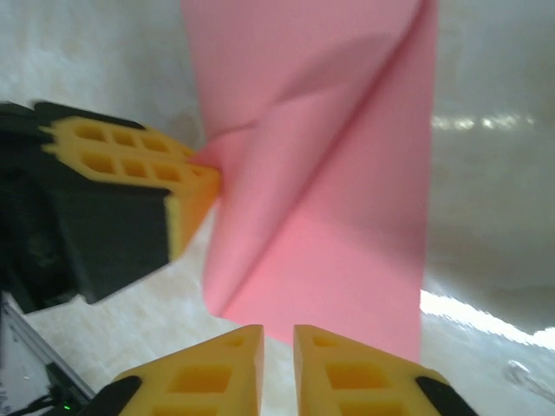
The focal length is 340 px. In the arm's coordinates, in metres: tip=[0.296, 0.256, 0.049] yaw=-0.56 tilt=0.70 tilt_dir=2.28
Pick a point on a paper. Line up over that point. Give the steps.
Paper: pixel (347, 173)
Where the gripper would land: (348, 286)
Error right in the picture ≈ -0.002 m
Error up in the picture ≈ 0.041 m
Picture right, in the arm's axes = (cos(yaw), sin(yaw)) = (cos(-0.56), sin(-0.56)) = (0.847, -0.531)
Picture up, in the arm's axes = (-sin(yaw), cos(yaw)) = (0.531, 0.847)
Move = error right × picture right + error up × picture up = -0.002 × (0.847, -0.531) + 0.041 × (0.531, 0.847) = (0.020, 0.036) m
Target = tip + move = (0.296, 0.256) + (0.020, 0.036) = (0.316, 0.292) m
Distance to move = √(0.020² + 0.036²) = 0.041 m
Lined up before moving (within 0.02 m)? 0.041 ≥ 0.02, so no
